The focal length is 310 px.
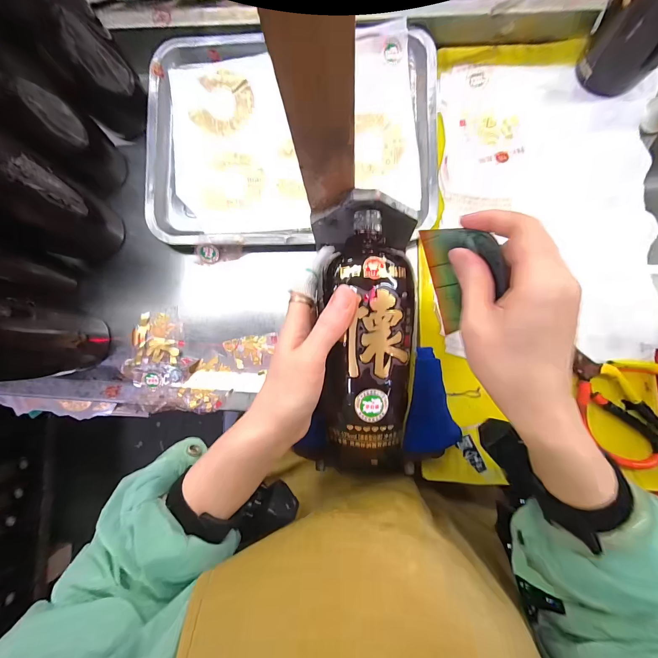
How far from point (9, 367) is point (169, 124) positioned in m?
0.332

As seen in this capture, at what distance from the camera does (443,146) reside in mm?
376

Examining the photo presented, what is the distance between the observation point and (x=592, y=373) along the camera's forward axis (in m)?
0.331

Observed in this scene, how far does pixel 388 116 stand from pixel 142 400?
0.459 meters

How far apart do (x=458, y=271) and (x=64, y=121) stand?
44.7 cm

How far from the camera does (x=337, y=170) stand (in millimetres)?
225

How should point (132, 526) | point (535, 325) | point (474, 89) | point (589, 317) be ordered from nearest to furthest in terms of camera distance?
point (535, 325) < point (132, 526) < point (589, 317) < point (474, 89)

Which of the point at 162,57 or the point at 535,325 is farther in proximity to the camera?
the point at 162,57

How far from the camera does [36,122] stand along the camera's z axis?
0.321 m

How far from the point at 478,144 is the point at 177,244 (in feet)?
1.253

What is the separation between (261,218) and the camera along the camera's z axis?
0.383 metres

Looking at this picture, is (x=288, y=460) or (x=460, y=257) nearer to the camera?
(x=460, y=257)

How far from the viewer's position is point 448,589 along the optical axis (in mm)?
183

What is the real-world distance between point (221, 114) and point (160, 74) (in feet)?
0.282

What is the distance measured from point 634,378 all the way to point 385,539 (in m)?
0.314

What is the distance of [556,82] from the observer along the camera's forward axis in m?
0.366

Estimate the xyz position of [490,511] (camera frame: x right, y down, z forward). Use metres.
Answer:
(0.210, 0.237, 0.404)

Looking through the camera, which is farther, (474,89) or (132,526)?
(474,89)

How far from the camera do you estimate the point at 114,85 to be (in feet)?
1.214

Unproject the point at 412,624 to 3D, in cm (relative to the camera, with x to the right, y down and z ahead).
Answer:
(4.2, 14.6, 15.4)

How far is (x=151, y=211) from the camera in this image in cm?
38.0

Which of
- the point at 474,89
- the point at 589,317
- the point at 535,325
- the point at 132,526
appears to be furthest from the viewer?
the point at 474,89

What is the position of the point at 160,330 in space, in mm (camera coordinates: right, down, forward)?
(-208, 2, 384)
